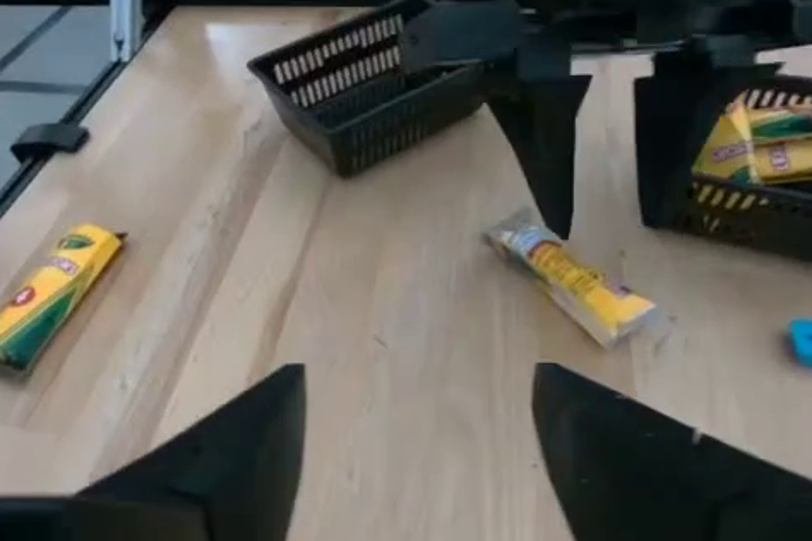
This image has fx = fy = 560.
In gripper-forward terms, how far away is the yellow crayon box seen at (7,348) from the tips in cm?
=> 17.4 centimetres forward.
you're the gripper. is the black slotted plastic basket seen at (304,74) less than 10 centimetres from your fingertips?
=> no
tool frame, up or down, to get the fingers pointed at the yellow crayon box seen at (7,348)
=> To aim directly at the yellow crayon box seen at (7,348), the end effector must shift, in its own frame, down.
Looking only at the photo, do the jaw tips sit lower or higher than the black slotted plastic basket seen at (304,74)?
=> In the photo, the jaw tips appear lower than the black slotted plastic basket seen at (304,74).
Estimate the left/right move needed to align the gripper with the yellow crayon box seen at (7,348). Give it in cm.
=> For the yellow crayon box seen at (7,348): 20.6 centimetres left.
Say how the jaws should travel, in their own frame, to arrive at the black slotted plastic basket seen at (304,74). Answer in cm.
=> The hand-frame displacement from the fingertips to the black slotted plastic basket seen at (304,74) is 5.9 centimetres left, 6.2 centimetres up and 35.3 centimetres forward.
